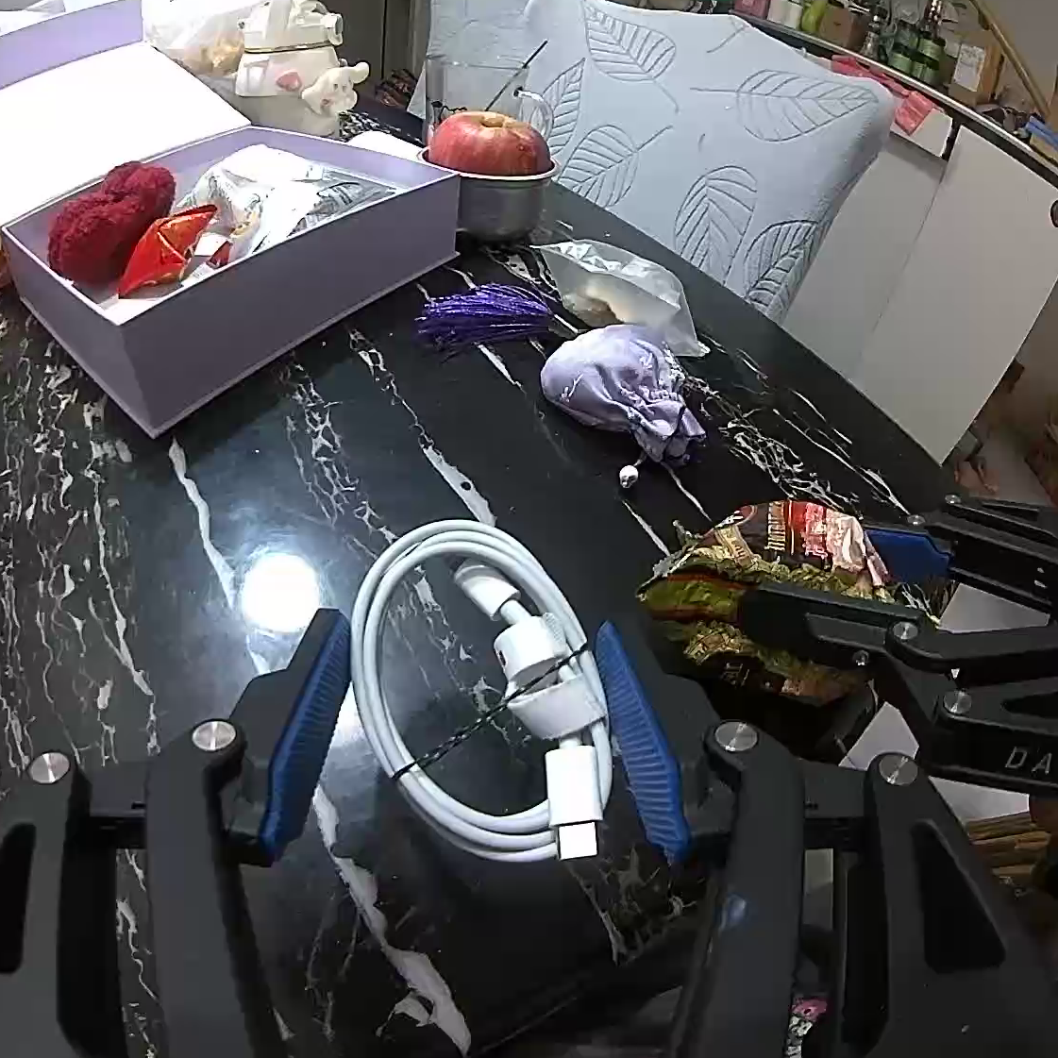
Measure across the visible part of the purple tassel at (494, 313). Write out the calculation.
Actual size: about 6.7 cm
Edge pixels: (417, 325), (547, 305)
Size in pixels = sqrt((547 - 417)^2 + (325 - 305)^2) = 132 px
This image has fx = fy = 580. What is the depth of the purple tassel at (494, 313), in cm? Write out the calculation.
Distance from the camera = focal length * actual size / size in pixels = 580 * 6.7 / 132 = 29.4 cm
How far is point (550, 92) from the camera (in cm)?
56.2
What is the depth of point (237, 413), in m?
0.242
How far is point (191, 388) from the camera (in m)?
0.233
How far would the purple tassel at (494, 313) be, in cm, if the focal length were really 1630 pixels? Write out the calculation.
Distance from the camera = focal length * actual size / size in pixels = 1630 * 6.7 / 132 = 82.7 cm
